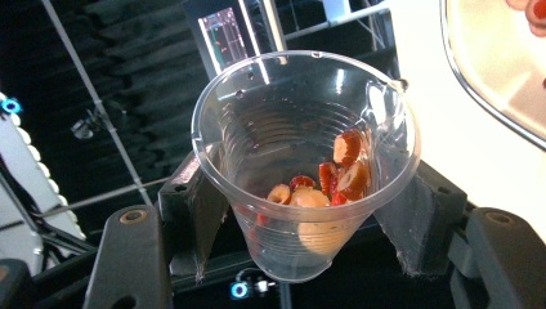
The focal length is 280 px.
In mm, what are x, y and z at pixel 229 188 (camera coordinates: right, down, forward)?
(-11, 8, 70)

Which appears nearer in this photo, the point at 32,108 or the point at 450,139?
the point at 450,139

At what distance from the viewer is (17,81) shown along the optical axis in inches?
81.72

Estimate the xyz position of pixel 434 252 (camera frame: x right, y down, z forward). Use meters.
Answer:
(0.044, 0.027, 0.076)

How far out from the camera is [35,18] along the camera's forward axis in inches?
76.12

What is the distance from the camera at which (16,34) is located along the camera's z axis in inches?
77.50

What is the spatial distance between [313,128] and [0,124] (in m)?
2.916

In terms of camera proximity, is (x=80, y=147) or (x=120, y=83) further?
(x=80, y=147)

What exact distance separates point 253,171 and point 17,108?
9.213 feet

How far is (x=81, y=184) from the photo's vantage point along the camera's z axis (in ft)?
7.682

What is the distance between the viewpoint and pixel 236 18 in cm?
173.1

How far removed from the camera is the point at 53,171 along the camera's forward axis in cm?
231.1

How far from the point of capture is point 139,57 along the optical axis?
1.973m

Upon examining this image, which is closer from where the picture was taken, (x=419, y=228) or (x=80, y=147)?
(x=419, y=228)

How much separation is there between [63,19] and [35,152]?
3.557ft

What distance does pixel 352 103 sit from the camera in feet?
0.344

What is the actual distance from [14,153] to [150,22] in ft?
5.015
